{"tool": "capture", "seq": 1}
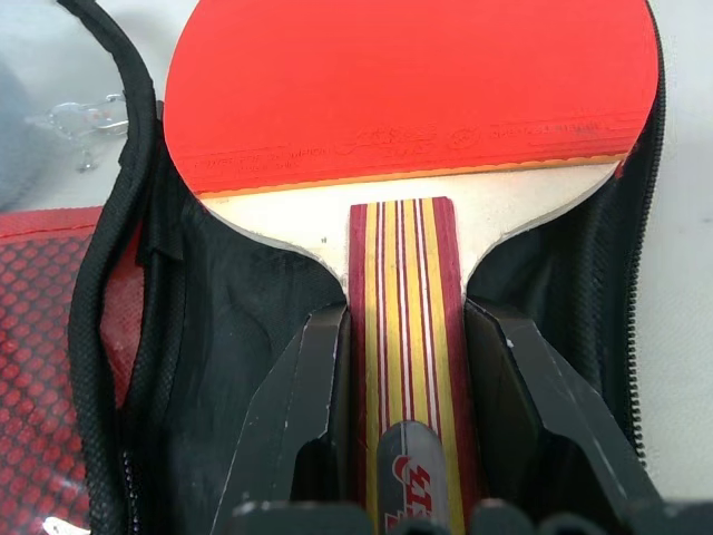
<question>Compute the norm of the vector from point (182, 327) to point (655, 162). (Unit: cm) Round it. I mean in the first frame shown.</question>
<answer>14 cm</answer>
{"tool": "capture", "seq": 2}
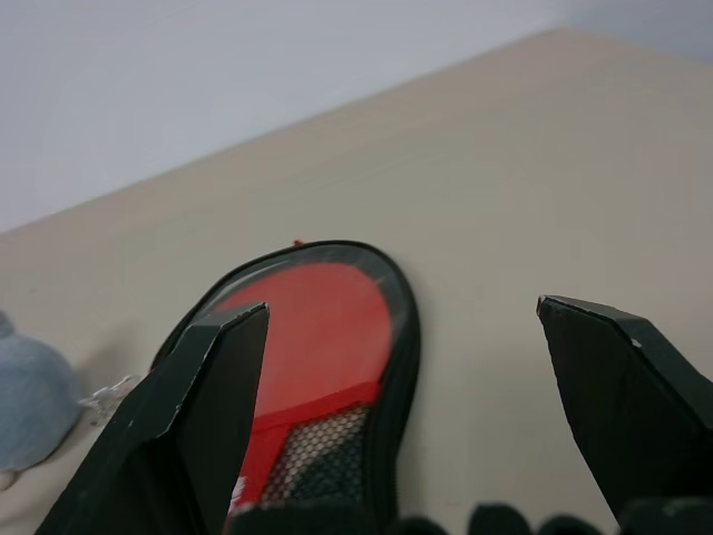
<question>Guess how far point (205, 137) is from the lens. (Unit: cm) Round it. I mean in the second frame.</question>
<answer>59 cm</answer>
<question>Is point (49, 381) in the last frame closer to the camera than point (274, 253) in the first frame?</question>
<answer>no</answer>
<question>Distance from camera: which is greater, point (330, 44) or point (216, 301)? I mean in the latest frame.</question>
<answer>point (330, 44)</answer>
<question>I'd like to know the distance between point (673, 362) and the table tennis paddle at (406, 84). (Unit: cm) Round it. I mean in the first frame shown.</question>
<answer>10 cm</answer>
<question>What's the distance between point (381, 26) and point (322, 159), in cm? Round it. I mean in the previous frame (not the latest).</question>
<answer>5 cm</answer>
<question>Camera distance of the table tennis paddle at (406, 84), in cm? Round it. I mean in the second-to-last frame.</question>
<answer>12 cm</answer>
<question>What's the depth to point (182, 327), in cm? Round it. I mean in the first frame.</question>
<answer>12 cm</answer>
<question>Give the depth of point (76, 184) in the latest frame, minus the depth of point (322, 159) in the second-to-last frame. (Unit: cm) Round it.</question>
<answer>50 cm</answer>
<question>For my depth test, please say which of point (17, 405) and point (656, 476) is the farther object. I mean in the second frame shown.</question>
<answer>point (17, 405)</answer>
